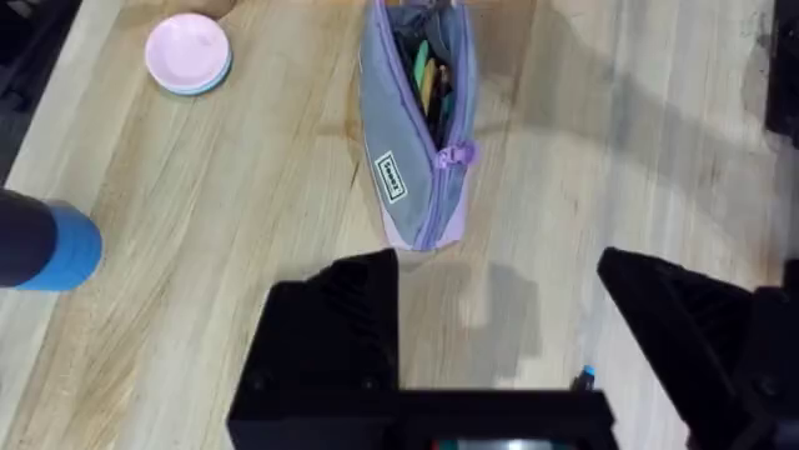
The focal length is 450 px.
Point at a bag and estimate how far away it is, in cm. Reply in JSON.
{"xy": [418, 113], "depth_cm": 34.5}
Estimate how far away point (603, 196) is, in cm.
43.3
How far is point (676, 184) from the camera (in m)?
0.436
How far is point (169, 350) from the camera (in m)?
0.400
